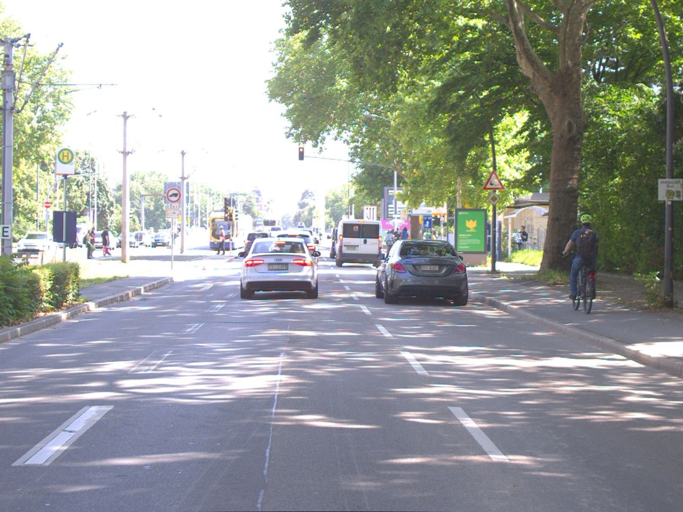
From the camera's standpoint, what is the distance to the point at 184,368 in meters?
16.4

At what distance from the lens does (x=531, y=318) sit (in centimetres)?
2868

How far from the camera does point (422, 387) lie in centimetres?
1479

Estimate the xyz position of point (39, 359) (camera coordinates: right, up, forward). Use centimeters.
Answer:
(-373, -128, 1802)

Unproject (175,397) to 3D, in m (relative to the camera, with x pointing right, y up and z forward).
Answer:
(-1.55, -1.31, 13.56)

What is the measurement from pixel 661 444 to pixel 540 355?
8214mm

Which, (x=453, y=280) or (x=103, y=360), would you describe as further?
(x=453, y=280)

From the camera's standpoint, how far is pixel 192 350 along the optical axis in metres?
19.2

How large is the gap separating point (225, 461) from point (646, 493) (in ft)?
8.86

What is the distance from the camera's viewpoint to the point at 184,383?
587 inches

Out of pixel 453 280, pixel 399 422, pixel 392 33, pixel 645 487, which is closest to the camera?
pixel 645 487

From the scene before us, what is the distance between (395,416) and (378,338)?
9.55 metres

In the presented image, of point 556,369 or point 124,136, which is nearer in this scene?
point 556,369

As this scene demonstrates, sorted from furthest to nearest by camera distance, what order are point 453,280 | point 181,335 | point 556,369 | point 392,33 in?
point 392,33 > point 453,280 > point 181,335 > point 556,369

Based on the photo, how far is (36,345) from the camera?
815 inches

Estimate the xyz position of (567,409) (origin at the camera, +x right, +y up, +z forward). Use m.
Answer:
(2.05, -1.39, 13.35)

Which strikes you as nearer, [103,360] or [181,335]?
[103,360]

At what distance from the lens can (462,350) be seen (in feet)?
66.3

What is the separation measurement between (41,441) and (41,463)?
108 centimetres

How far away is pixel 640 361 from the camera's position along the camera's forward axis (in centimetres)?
1912

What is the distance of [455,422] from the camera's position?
1199 centimetres

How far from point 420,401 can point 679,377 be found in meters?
4.59

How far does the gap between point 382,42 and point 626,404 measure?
89.6 feet
